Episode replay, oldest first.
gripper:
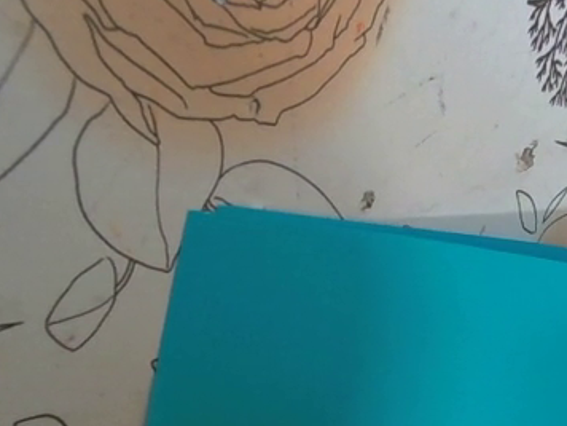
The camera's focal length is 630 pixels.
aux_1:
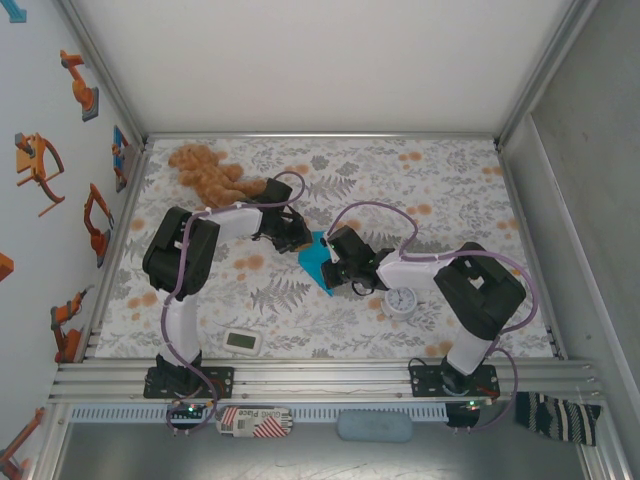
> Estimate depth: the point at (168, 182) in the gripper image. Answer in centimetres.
approximately 6.4 centimeters
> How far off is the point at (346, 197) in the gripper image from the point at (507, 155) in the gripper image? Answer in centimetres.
approximately 3.0 centimeters
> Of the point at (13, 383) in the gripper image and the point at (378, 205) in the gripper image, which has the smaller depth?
the point at (13, 383) in the gripper image
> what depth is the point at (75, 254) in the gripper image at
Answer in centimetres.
approximately 6.1 centimeters
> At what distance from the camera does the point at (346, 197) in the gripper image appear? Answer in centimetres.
approximately 7.8 centimeters
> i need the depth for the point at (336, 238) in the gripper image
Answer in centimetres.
approximately 7.5 centimeters
